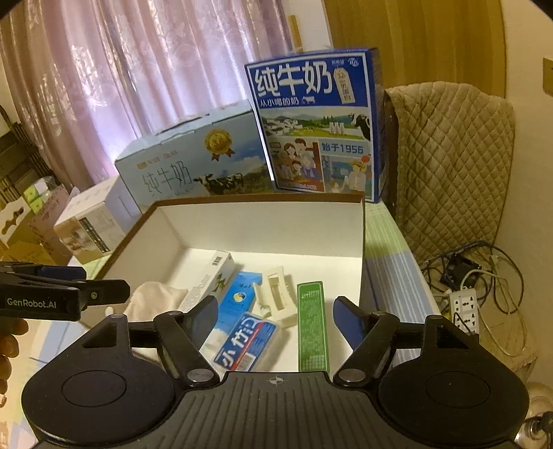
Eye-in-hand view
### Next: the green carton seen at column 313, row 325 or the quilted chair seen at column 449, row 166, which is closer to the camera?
the green carton

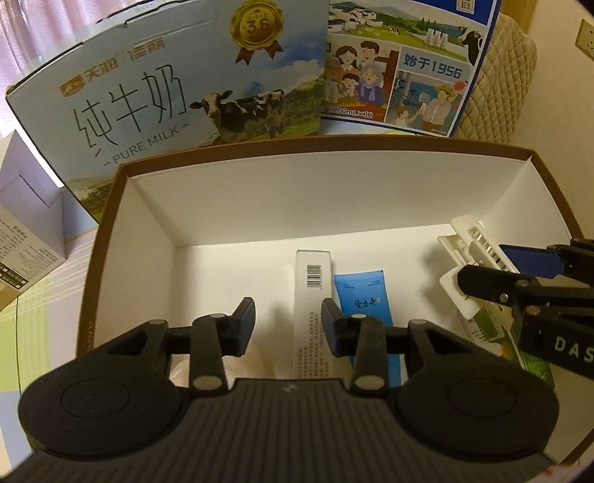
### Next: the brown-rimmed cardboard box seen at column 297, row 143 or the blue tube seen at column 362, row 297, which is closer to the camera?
the brown-rimmed cardboard box

